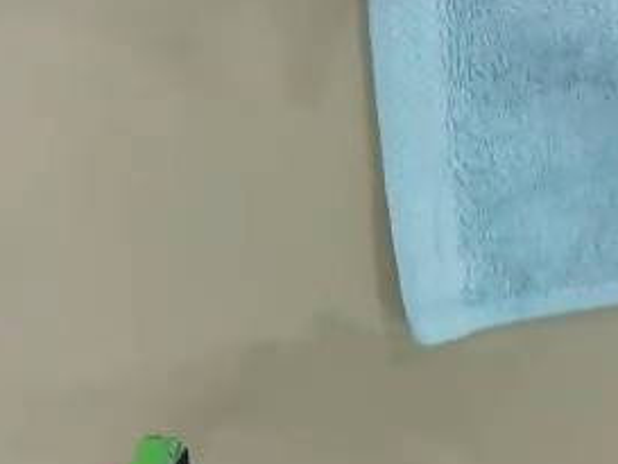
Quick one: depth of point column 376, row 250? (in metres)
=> 0.221 metres.
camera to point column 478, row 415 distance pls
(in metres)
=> 0.239 metres.
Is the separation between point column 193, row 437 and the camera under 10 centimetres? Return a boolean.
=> False
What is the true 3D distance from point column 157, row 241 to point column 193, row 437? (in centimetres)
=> 6.2 centimetres.
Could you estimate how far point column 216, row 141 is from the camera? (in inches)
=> 8.3 inches.
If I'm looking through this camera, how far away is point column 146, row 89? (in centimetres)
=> 20.5 centimetres.
